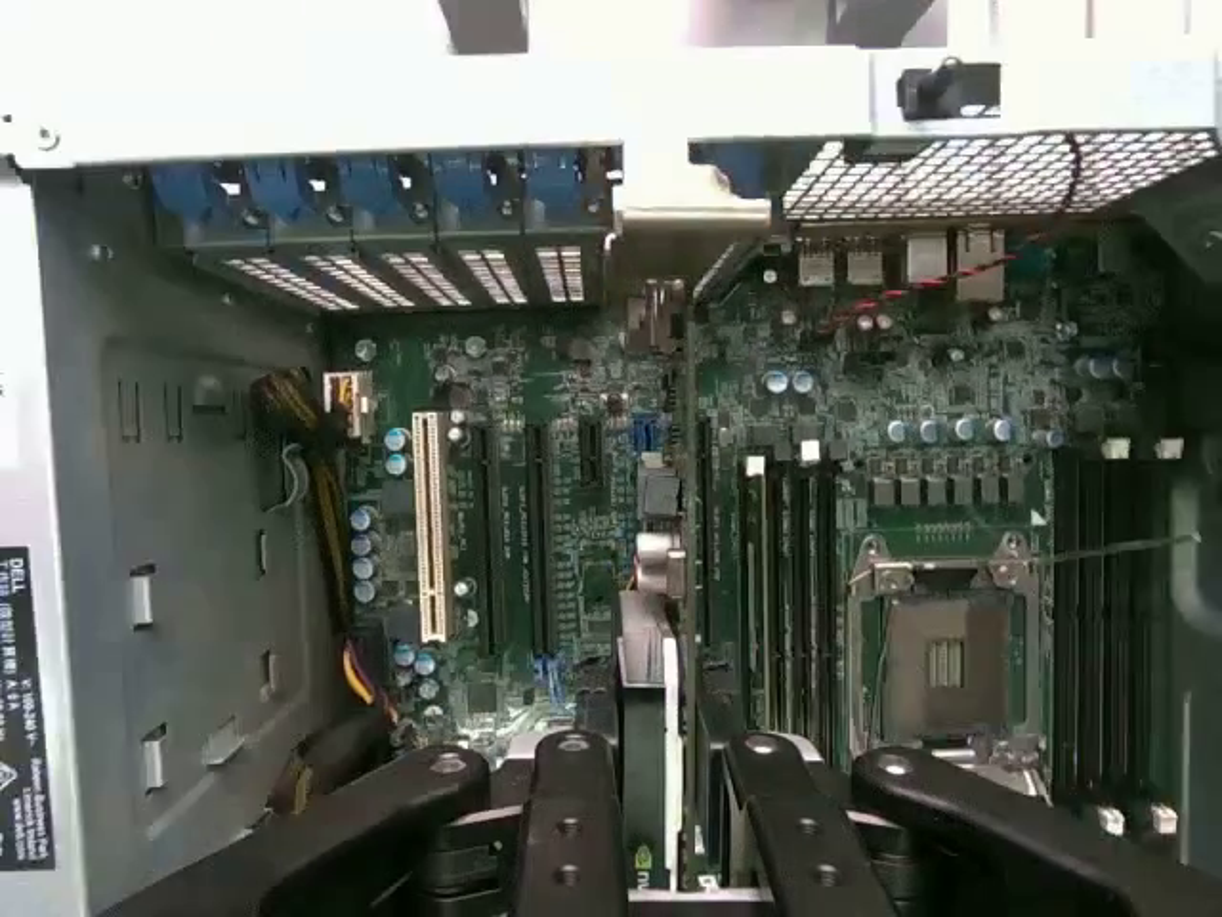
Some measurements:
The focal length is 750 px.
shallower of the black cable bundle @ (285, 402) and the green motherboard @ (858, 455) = the black cable bundle
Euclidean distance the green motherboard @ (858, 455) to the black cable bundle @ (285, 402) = 20.5 centimetres
